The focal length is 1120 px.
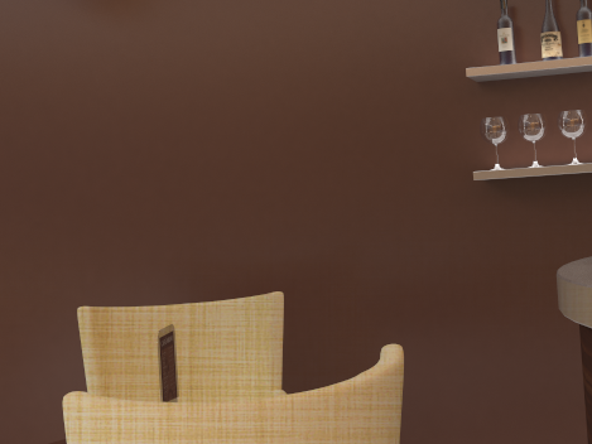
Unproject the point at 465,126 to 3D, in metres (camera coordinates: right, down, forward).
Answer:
(0.72, -0.41, 4.74)

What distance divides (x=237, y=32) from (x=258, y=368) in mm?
1603

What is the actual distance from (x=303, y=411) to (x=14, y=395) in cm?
323

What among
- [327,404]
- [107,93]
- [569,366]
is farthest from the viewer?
[107,93]

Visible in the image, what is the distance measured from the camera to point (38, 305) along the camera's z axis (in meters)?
5.03

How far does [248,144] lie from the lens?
494cm

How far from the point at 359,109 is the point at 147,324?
1.35 m

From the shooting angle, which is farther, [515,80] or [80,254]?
[80,254]

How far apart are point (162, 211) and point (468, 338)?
145 centimetres

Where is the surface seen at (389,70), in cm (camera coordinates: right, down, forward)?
(40, -66, 482)

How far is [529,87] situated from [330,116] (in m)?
0.88

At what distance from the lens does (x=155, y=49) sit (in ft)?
16.3

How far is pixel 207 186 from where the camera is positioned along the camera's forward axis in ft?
16.3

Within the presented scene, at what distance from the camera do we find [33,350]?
503cm

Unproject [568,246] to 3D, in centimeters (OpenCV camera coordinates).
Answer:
(114, 10, 461)

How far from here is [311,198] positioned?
16.1ft

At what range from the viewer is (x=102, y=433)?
205 centimetres

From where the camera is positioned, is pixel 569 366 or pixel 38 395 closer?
pixel 569 366

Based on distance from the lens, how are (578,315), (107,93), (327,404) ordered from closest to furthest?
(327,404) < (578,315) < (107,93)

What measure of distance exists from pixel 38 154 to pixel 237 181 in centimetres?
88

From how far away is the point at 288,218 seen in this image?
4926 millimetres

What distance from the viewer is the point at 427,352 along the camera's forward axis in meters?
4.82
